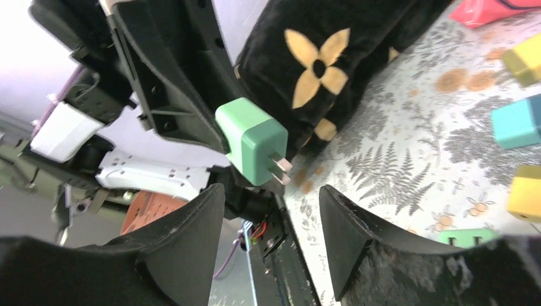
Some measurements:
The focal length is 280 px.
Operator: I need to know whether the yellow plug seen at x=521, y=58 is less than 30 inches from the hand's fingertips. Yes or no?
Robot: Yes
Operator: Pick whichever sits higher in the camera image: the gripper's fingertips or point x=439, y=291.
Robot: The gripper's fingertips
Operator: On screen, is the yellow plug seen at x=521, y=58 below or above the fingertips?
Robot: Above
